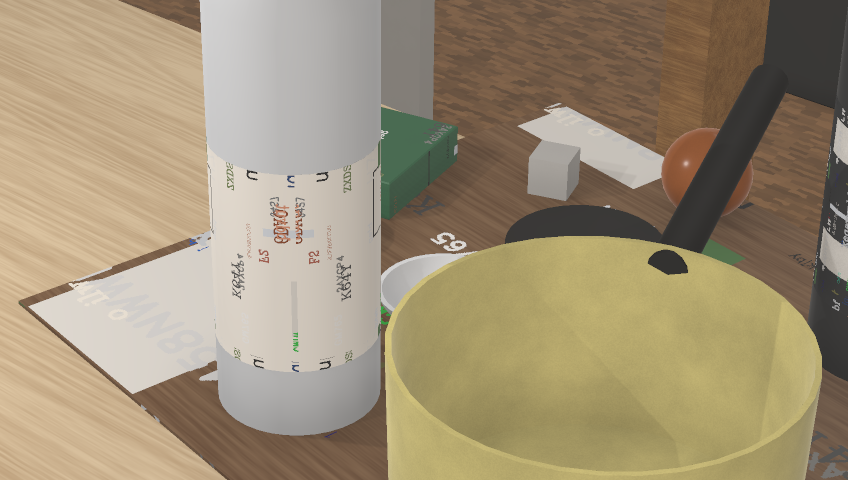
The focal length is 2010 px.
Operator: Find the difference in distance from the camera, the spot at pixel <452, 53> versus the spot at pixel <170, 257>.
Robot: 250 centimeters
Operator: Are the camera and the pot at pixel <608, 351> separated by more than 46 centimeters?
Robot: yes
Operator: What depth would a depth sensor at the camera report for the cube at pixel <553, 170>?
Robot: 127 centimeters
Operator: Which of the spot at pixel <479, 258> or the spot at pixel <615, 227> is the shorter distance from the camera?
Robot: the spot at pixel <479, 258>
Operator: Which is the more distant of the spot at pixel <360, 345> and the spot at pixel <391, 186>?
Robot: the spot at pixel <391, 186>
Operator: distance camera the spot at pixel <753, 82>
Robot: 111 centimeters
